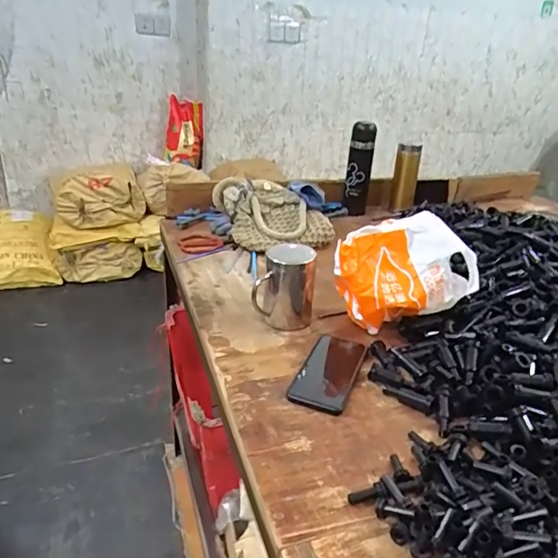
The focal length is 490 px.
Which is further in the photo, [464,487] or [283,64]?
[283,64]

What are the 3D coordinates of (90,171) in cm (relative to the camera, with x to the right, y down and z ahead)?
(-87.7, -49.9, 228.2)

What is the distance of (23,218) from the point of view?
7.769 ft

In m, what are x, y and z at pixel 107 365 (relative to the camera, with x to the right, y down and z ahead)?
(-0.618, 0.312, 1.769)

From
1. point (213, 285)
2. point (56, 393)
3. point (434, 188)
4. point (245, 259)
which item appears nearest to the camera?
point (213, 285)

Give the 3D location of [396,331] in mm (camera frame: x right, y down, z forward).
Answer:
(184, 82, 764)

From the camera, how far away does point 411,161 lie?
122.4 centimetres

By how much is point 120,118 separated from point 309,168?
1008mm

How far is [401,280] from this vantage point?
71.8cm

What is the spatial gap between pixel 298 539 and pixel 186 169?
2124 millimetres

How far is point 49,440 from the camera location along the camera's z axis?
1506mm

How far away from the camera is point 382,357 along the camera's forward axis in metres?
0.687

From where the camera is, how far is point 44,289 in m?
2.211

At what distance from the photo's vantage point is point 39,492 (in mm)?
1305

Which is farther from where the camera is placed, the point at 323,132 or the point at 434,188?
the point at 323,132

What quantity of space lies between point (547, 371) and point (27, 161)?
8.130 feet

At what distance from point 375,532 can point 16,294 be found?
213.9 cm

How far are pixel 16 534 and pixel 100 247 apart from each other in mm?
1322

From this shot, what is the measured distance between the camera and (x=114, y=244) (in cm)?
230.1

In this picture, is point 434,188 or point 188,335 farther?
point 434,188

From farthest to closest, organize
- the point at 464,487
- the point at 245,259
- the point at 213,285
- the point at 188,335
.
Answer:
the point at 188,335, the point at 245,259, the point at 213,285, the point at 464,487

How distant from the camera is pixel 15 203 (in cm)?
254.1

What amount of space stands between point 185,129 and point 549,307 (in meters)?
2.210
